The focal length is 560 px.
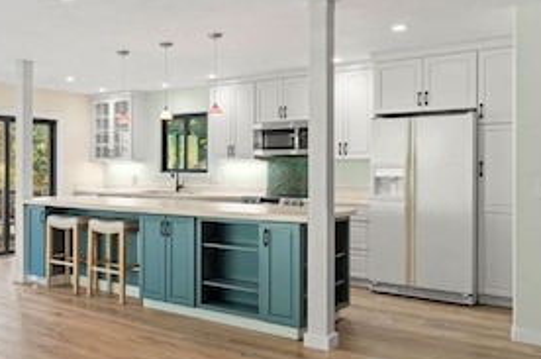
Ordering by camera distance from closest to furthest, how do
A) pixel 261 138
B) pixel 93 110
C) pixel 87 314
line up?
pixel 87 314, pixel 261 138, pixel 93 110

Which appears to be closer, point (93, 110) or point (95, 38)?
point (95, 38)

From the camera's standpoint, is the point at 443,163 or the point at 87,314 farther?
the point at 443,163

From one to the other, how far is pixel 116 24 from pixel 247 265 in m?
2.40

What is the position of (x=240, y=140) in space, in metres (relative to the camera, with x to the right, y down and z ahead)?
(-0.47, -0.53, 7.65)

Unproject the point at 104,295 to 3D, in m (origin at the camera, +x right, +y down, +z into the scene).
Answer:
(-1.70, 1.19, 5.49)

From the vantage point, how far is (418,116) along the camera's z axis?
20.5ft

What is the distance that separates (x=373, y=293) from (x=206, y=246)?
7.31ft

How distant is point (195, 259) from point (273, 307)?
2.64 ft

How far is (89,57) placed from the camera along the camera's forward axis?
600 centimetres

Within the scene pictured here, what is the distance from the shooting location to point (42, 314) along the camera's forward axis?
4606 millimetres

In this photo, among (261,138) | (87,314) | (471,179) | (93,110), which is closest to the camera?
(87,314)

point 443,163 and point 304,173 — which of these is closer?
point 443,163

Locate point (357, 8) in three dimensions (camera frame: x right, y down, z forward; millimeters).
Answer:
(621, -1337, 4670)

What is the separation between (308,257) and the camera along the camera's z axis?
4.43 meters

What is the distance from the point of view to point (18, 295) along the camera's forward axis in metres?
5.27

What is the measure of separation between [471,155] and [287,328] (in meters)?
2.66

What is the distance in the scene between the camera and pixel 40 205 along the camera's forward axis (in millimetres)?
5707

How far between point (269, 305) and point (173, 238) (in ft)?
3.48

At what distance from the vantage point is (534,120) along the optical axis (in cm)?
479

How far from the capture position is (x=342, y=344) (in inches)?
175

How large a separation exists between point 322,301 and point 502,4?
102 inches

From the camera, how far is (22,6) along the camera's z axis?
13.0ft
